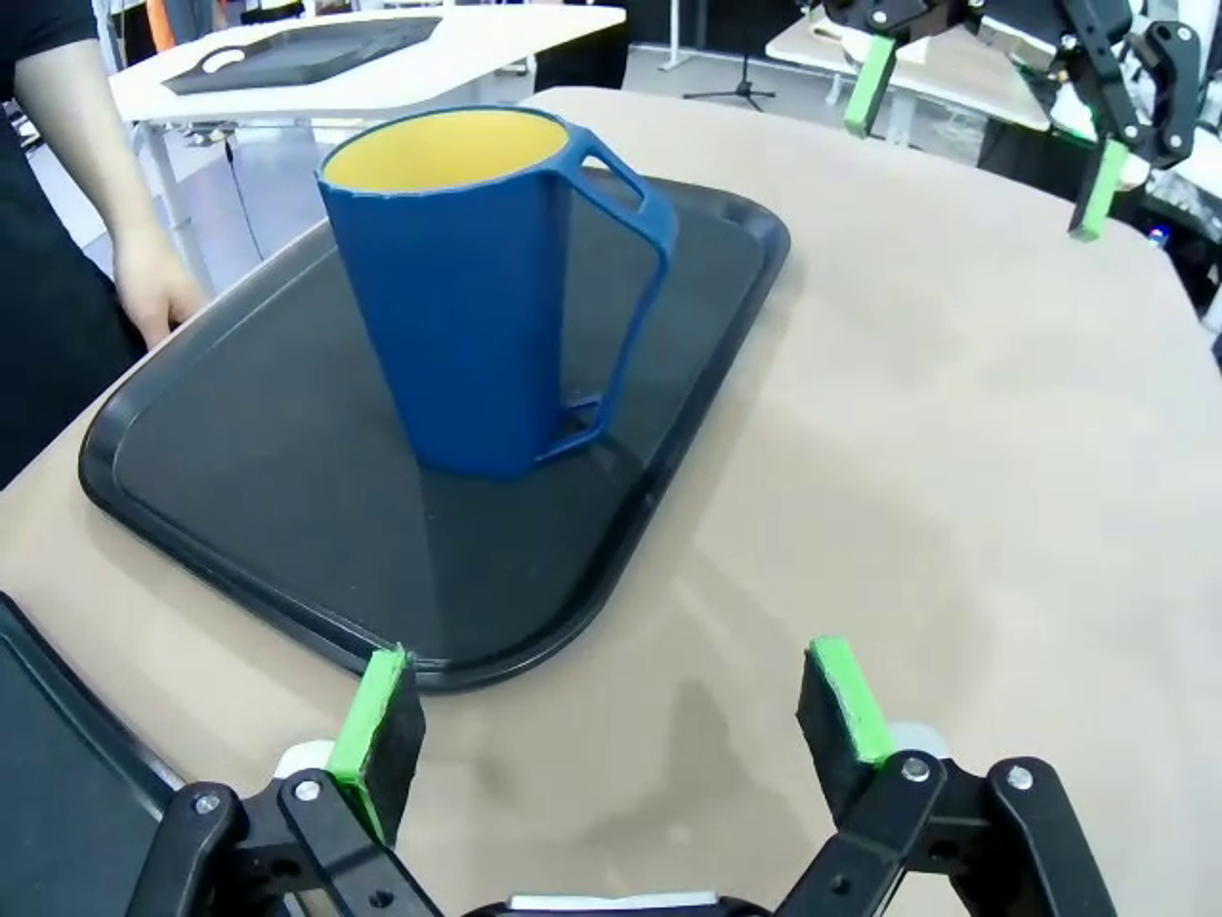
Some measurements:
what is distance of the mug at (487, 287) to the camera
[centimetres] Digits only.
18.8
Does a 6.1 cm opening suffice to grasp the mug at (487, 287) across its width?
no
